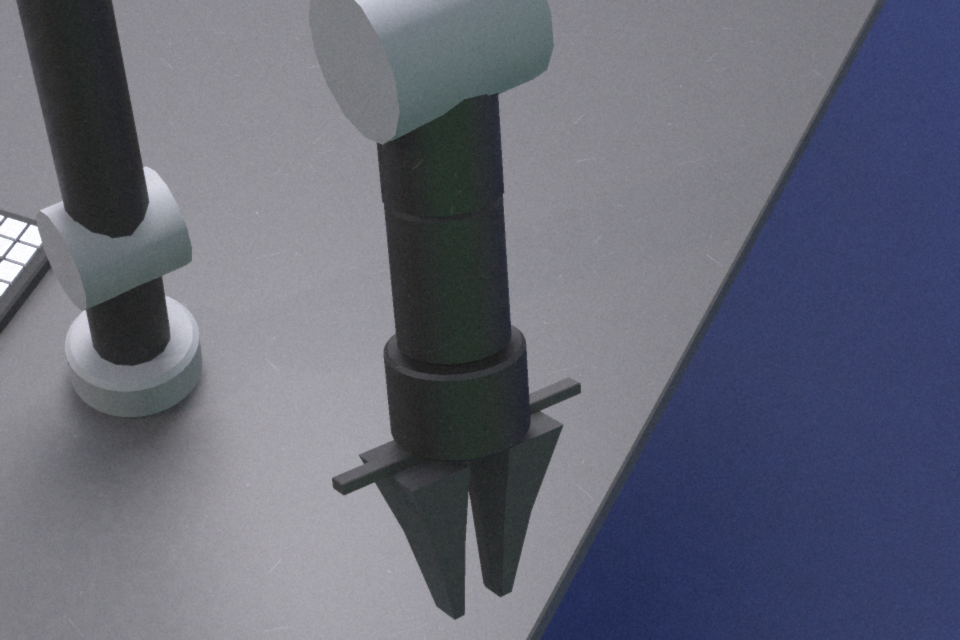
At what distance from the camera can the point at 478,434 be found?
0.776 meters

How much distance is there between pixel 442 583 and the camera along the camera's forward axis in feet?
2.698

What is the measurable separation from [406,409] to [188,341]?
0.460 metres

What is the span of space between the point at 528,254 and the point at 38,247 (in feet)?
1.159

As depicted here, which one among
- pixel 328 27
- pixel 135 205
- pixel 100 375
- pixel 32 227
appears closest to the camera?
pixel 328 27

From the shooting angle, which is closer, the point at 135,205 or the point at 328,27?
the point at 328,27

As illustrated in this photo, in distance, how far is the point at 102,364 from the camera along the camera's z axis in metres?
1.193

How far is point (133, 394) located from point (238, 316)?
0.115 meters

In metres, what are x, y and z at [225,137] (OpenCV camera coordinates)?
(-0.197, -0.141, 1.394)

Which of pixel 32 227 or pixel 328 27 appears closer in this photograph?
pixel 328 27

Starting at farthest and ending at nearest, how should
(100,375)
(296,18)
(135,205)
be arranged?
(296,18), (100,375), (135,205)

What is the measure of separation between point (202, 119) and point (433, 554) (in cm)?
68.0

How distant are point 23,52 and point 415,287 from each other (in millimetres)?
804

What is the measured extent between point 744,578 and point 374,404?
101.7 cm

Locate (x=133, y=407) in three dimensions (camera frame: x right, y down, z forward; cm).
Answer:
(-23.0, 5.8, 119.6)

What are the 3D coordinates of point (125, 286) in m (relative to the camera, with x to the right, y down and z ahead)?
(-0.222, -0.021, 1.126)

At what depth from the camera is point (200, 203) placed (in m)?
1.345

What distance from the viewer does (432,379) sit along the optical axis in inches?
30.11

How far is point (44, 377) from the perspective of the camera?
48.40 inches

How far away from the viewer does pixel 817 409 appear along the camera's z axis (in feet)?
7.564

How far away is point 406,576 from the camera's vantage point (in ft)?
3.710

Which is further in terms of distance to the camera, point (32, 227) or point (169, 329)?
point (32, 227)

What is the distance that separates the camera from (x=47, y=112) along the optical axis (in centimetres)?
104.6
